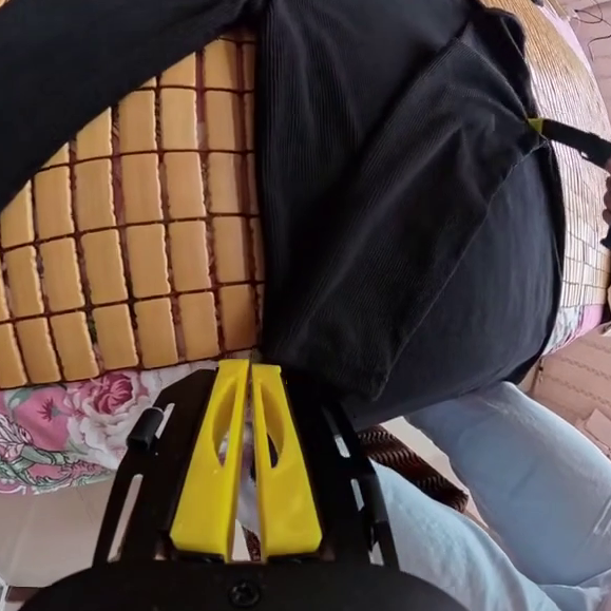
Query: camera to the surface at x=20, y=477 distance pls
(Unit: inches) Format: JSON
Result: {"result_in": 5.4}
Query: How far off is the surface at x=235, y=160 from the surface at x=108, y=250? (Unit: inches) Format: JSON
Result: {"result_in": 4.0}
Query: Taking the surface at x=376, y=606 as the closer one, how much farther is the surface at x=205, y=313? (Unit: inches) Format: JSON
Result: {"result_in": 6.0}
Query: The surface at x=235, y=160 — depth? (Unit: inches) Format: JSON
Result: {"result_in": 7.4}
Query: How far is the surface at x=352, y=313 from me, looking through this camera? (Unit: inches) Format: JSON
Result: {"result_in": 8.9}
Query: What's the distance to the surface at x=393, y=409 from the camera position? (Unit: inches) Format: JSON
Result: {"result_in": 11.7}
